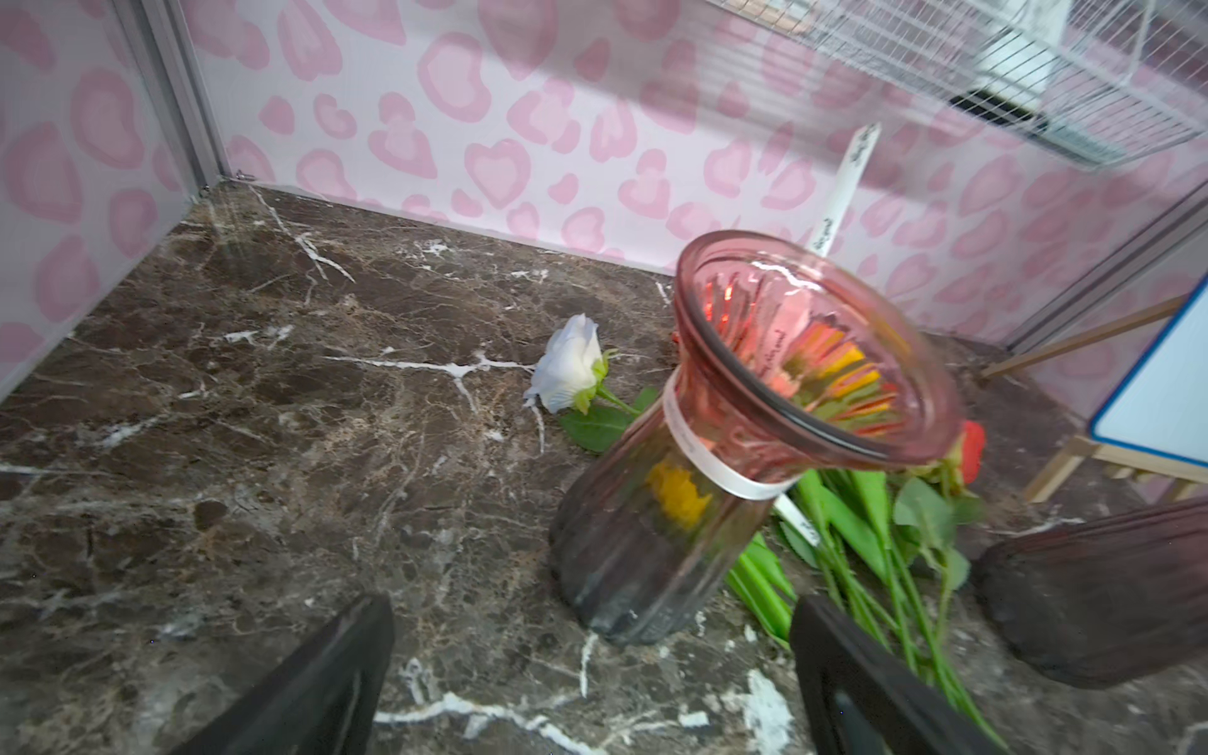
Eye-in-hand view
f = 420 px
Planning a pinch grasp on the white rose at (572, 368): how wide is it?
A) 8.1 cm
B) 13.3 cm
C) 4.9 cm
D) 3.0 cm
C)
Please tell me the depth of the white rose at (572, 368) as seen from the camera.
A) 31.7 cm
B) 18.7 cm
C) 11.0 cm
A)
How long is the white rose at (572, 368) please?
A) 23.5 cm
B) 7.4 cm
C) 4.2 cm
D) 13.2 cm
B)
